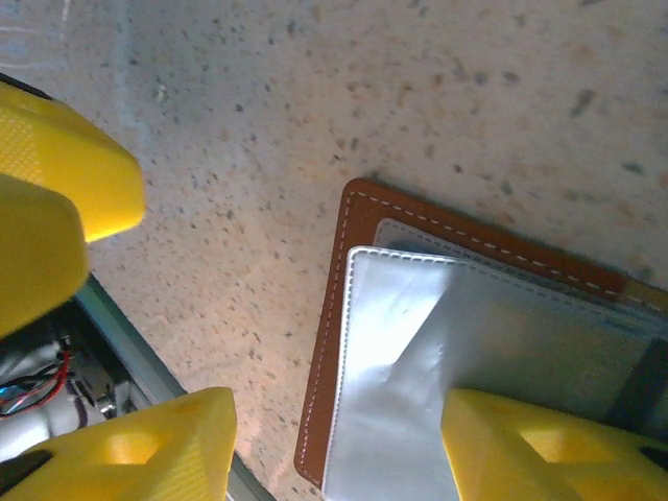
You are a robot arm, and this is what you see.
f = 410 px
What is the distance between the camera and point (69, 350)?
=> 30.2 cm.
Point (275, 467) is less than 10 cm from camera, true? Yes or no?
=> No.
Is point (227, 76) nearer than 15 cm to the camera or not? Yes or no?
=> Yes.
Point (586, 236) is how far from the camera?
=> 6.9 cm.
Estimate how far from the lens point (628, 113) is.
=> 6.1 cm.
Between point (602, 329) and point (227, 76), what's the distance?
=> 11.0 cm.
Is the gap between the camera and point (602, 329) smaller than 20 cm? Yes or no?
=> Yes.
